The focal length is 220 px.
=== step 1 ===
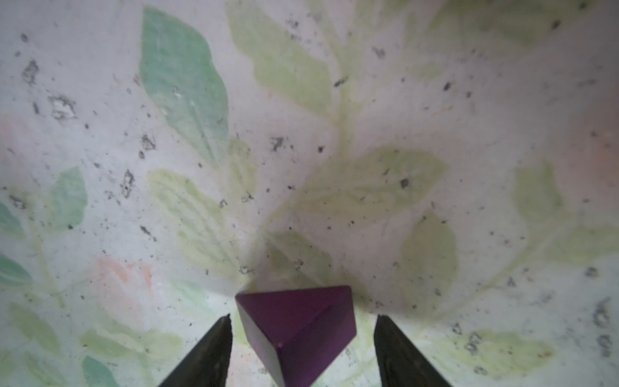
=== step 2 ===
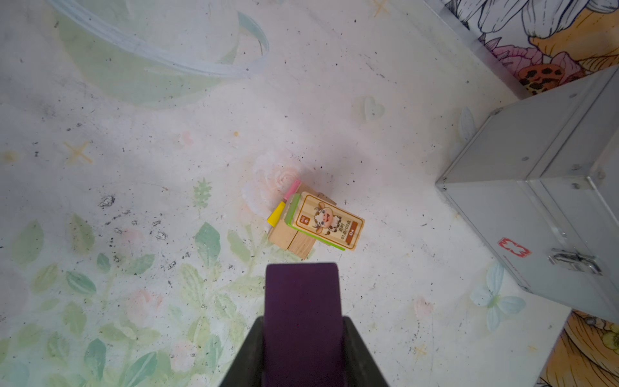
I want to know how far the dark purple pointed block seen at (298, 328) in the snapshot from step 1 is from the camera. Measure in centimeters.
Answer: 8.4
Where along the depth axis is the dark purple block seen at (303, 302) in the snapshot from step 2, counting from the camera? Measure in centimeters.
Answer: 8.3
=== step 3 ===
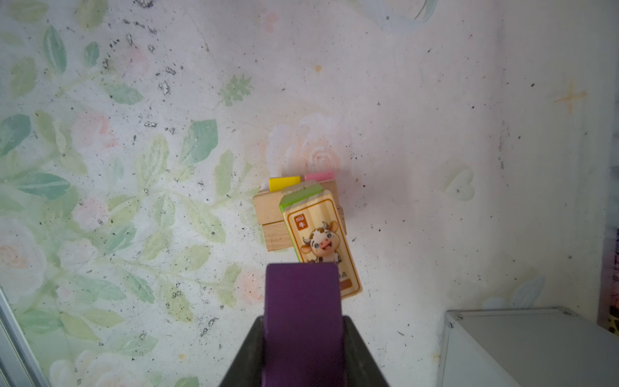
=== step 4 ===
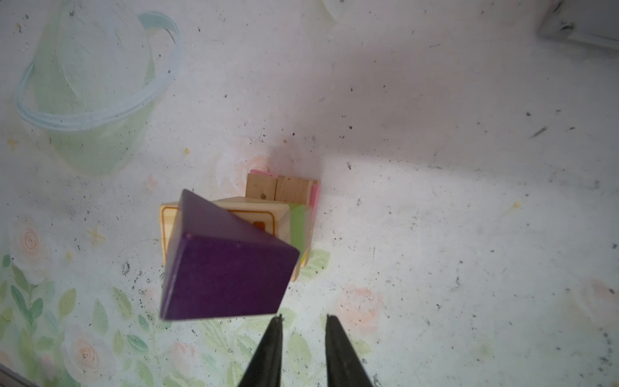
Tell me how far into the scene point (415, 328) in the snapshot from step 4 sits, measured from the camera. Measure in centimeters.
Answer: 19.1
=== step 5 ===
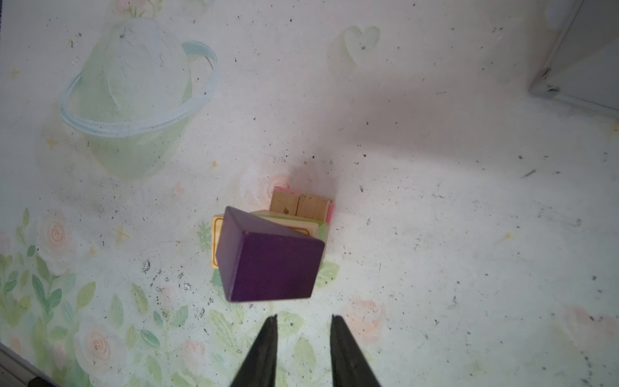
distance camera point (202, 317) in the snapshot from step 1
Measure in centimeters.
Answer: 11.6
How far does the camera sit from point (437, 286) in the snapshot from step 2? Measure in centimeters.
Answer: 34.7
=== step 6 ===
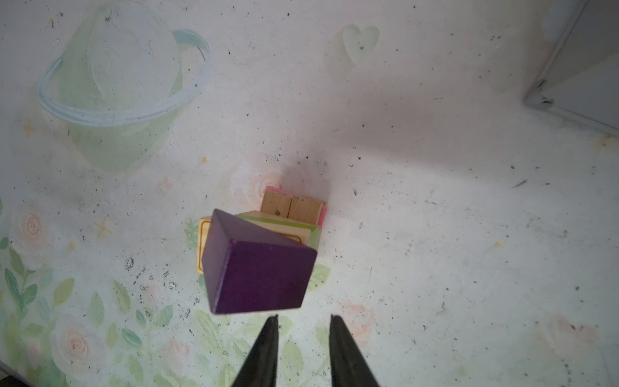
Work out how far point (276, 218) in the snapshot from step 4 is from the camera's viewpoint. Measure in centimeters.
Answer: 8.7
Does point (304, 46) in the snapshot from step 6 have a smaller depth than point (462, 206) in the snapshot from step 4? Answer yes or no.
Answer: No
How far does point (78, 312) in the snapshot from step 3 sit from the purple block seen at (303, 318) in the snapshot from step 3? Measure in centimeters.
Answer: 32.4
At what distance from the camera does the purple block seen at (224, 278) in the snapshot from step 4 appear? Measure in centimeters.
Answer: 7.3
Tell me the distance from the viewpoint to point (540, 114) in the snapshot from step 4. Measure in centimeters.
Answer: 15.4
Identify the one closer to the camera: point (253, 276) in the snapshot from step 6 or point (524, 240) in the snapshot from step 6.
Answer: point (253, 276) in the snapshot from step 6
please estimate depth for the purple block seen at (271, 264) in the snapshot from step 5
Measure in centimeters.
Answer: 9.4
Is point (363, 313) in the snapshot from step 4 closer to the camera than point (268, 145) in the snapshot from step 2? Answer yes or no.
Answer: Yes
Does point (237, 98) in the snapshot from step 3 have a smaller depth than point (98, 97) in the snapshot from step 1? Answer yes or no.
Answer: No
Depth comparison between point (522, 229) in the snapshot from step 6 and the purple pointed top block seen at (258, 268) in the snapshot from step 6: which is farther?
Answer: point (522, 229) in the snapshot from step 6
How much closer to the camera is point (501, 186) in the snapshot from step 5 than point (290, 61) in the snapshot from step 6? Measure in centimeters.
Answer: 3.5
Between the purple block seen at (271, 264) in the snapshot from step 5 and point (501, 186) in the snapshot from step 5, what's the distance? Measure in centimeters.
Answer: 20.7
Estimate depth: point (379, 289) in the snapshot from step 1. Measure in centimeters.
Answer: 10.1
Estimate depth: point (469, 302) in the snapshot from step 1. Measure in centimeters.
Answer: 9.8
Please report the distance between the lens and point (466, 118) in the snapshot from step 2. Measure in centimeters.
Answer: 34.3
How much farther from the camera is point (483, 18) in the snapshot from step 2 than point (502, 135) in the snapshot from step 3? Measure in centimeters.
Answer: 10.2
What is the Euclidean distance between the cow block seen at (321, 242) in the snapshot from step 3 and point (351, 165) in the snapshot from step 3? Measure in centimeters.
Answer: 13.2
